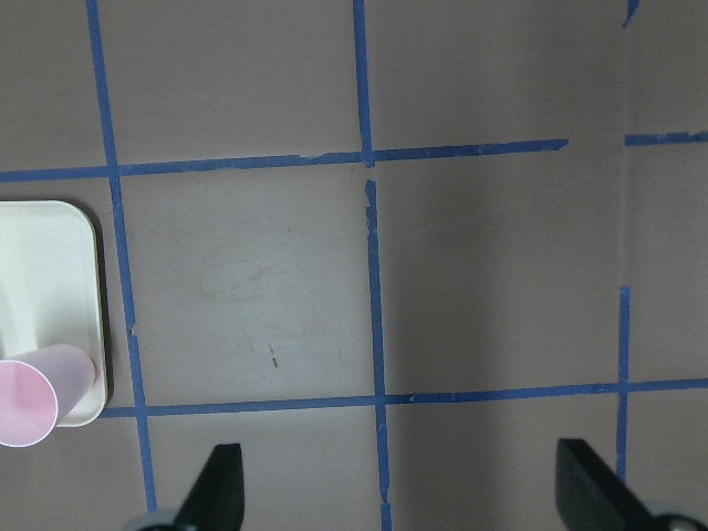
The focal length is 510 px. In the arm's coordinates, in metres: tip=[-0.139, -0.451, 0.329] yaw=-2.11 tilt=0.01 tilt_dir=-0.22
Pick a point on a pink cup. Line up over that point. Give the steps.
Pink cup: at (25, 397)
Spot straight below the gripper: (373, 290)
Offset right in the image ≈ -0.319 m
Offset up in the image ≈ -0.086 m
Image right, in the arm's axes = (cos(yaw), sin(yaw)) = (cos(-2.11), sin(-2.11)) = (-0.513, -0.858)
Image up, in the arm's axes = (-sin(yaw), cos(yaw)) = (0.858, -0.513)
Move = offset right × image right + offset up × image up = -0.319 × (-0.513, -0.858) + (-0.086) × (0.858, -0.513) = (0.090, 0.318) m
Goal = tip + move = (-0.139, -0.451) + (0.090, 0.318) = (-0.049, -0.133) m
Length of the move = √(0.090² + 0.318²) = 0.330 m
Lined up already (within 0.02 m)? 0.330 ≥ 0.02, so no
